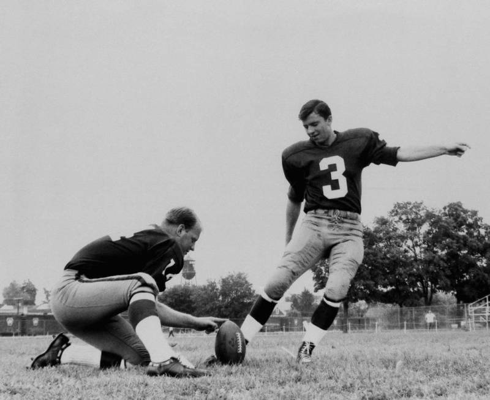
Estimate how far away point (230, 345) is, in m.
4.863
